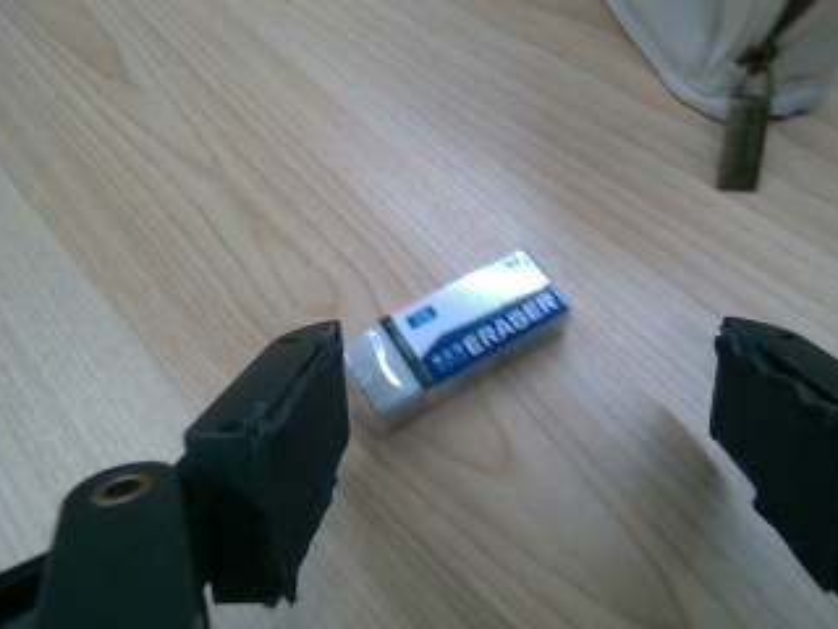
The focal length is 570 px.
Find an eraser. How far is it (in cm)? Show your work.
Position in the image: (493, 310)
Edge pixels: (360, 389), (548, 281)
Size in the image = √((548 − 360)² + (389 − 281)²) = 217 px
True size ≈ 4.2 cm
Distance from the camera = focal length × true size ÷ size in the image = 570 × 4.2 ÷ 217 = 11.0 cm
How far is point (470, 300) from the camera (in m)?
0.11
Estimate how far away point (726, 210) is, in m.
0.14
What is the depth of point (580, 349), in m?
0.12
